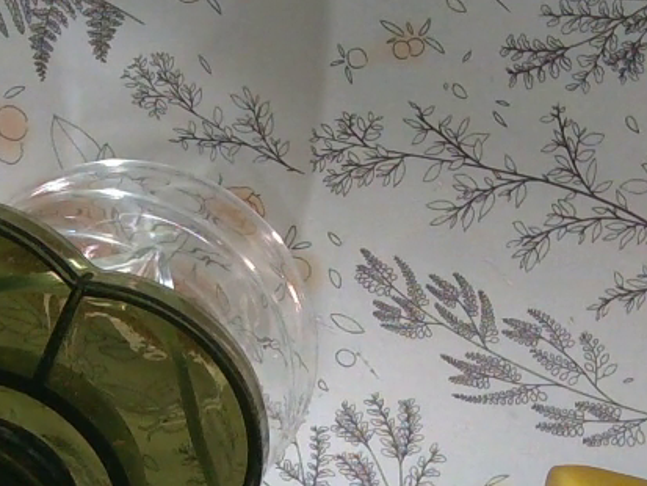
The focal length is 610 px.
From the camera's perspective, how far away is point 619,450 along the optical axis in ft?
0.653

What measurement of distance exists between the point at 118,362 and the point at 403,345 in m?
0.121

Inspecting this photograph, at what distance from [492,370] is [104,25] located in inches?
6.18

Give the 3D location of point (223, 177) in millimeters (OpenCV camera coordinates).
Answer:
(-30, -19, 184)

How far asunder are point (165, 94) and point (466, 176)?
0.301ft

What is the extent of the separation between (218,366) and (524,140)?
0.424 ft

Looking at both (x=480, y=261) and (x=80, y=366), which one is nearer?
(x=80, y=366)

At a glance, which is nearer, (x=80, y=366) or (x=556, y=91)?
(x=80, y=366)

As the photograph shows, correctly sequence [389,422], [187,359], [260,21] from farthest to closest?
[389,422] → [260,21] → [187,359]

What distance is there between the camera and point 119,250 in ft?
0.608

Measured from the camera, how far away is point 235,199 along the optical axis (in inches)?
7.26

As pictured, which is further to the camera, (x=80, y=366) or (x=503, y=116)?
(x=503, y=116)

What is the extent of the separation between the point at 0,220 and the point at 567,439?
0.181 metres

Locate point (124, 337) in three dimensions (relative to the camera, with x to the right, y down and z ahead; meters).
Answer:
(-0.029, 0.014, 0.086)

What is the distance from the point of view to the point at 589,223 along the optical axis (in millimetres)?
187

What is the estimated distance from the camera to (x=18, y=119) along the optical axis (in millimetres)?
180

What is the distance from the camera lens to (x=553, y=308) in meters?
0.191

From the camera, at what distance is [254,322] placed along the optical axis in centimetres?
18.9

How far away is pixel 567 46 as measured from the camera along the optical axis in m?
0.178

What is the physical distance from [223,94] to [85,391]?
11.3cm

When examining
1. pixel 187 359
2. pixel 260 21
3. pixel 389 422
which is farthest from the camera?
pixel 389 422

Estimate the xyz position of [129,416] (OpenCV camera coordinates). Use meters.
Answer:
(-0.029, 0.026, 0.088)

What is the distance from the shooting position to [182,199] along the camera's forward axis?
0.602 feet
